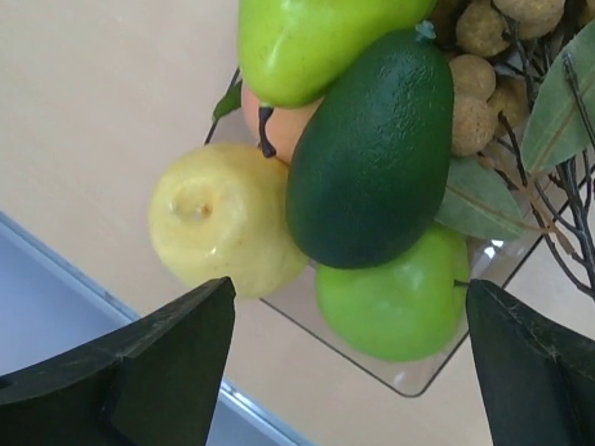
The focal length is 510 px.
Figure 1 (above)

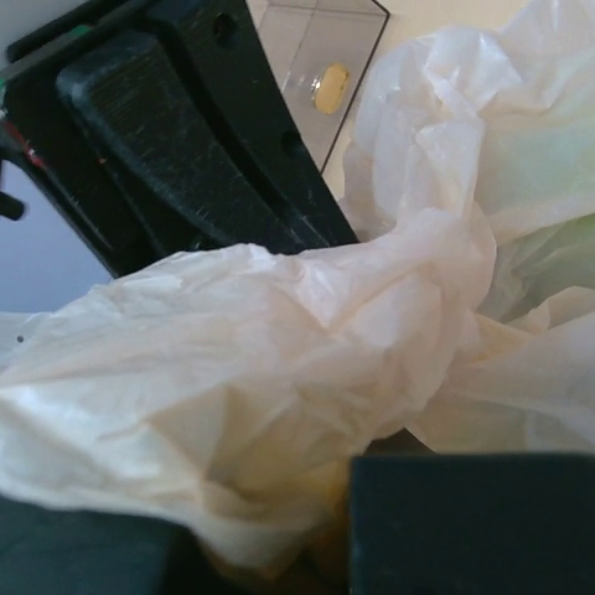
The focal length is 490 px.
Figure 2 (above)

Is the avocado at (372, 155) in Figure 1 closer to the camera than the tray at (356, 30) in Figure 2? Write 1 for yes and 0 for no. 1
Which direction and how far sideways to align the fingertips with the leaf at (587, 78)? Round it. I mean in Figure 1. Right: 8 centimeters.
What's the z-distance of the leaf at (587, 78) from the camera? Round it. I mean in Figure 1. 18 centimeters.
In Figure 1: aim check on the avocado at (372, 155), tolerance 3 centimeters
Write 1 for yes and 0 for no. 1
